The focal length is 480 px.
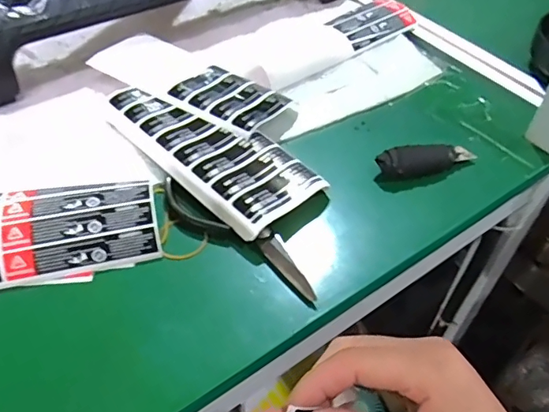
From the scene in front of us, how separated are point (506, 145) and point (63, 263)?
0.423 metres

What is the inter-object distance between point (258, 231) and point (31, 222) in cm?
18.4

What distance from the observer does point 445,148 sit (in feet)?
1.473

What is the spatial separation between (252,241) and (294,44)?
0.910 feet

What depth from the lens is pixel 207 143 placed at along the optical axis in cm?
45.1

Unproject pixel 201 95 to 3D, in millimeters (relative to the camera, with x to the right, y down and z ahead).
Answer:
(-74, -113, 493)

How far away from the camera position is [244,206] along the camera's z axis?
1.315ft

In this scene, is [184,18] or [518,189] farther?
[184,18]

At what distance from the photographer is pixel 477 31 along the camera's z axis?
4.767ft

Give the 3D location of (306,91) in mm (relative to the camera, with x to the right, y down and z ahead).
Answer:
(36, -128, 538)

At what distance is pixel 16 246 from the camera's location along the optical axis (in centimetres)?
38.3

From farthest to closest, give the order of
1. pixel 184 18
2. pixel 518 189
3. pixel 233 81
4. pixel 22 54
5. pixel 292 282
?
1. pixel 184 18
2. pixel 22 54
3. pixel 233 81
4. pixel 518 189
5. pixel 292 282

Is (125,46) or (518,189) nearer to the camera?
(518,189)

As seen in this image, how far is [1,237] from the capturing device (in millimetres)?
383

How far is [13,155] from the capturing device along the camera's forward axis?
464 mm

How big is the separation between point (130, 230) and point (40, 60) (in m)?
0.311

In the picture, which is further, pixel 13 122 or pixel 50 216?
pixel 13 122

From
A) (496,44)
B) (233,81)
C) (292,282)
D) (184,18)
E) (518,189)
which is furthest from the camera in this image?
(496,44)

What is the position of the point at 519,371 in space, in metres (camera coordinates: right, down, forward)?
(0.494, 0.334, 0.952)

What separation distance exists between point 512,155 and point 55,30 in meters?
0.492

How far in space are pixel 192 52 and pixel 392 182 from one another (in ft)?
0.933

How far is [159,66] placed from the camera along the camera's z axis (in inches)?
21.19

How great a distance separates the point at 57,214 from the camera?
39.5cm
